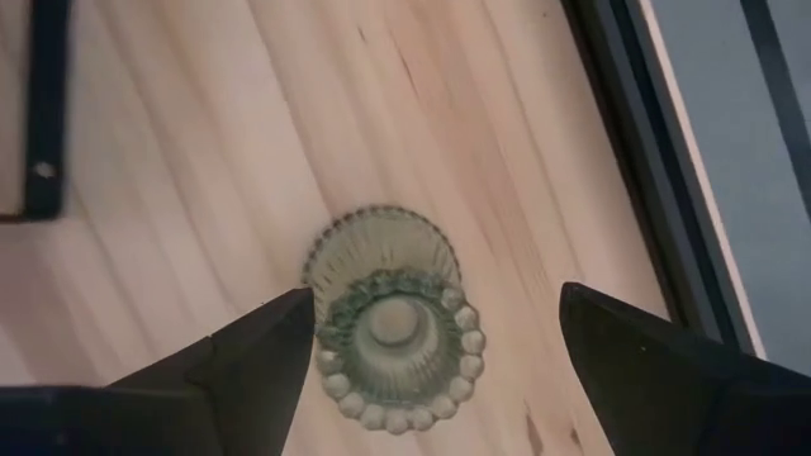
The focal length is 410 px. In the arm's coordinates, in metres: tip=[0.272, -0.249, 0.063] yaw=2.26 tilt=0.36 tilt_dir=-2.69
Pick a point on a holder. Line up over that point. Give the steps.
Holder: at (389, 321)
Where the gripper would land: (441, 300)
Gap right in the picture ≈ -0.014 m
Gap up in the picture ≈ -0.004 m
Picture right, in the arm's axes = (cos(yaw), sin(yaw)) = (cos(2.26), sin(2.26)) = (-0.636, 0.772)
Picture up, in the arm's axes = (-sin(yaw), cos(yaw)) = (-0.772, -0.636)
Move = gap right * picture right + gap up * picture up = -0.014 * (-0.636, 0.772) + (-0.004) * (-0.772, -0.636) = (0.012, -0.008) m
New position = tip + move = (0.272, -0.249) + (0.012, -0.008) = (0.284, -0.257) m
Distance to move = sqrt(0.012^2 + (-0.008)^2) = 0.014 m
Lined up before moving (within 0.02 m)? 0.014 < 0.02, so yes
